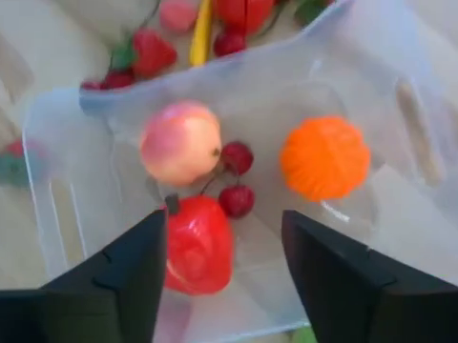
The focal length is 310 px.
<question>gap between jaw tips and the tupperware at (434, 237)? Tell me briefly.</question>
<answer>6.7 inches in a straight line.</answer>
